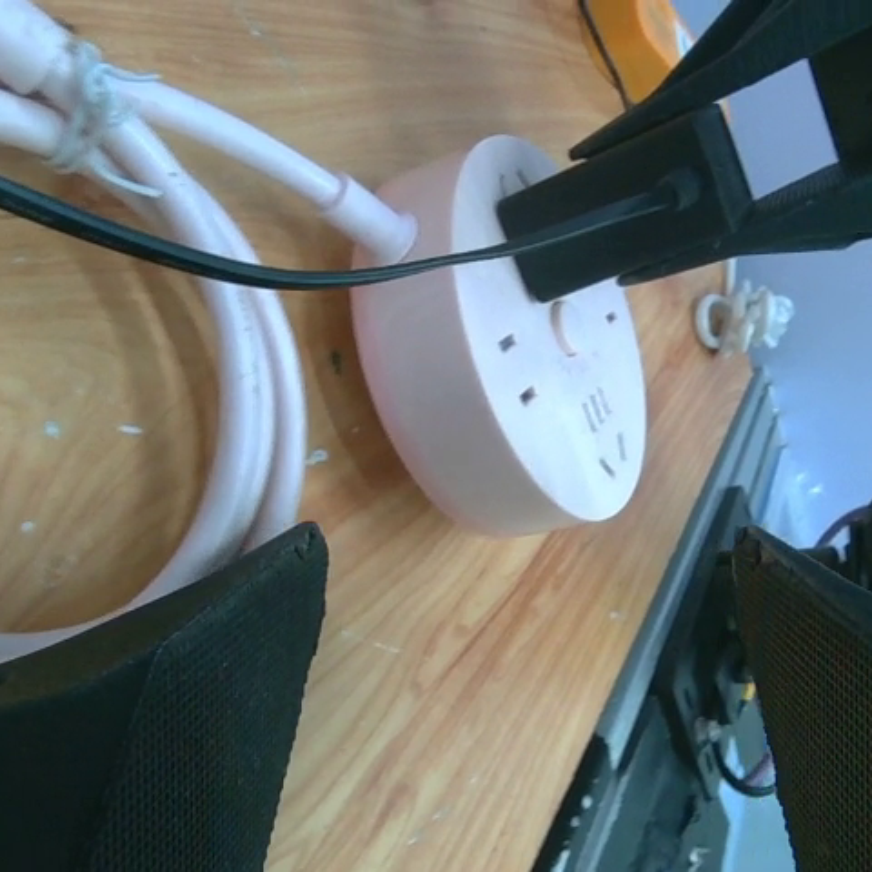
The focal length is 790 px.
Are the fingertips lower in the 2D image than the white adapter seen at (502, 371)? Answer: yes
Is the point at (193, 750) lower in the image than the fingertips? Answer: yes
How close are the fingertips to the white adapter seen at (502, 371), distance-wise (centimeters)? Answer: 3.9
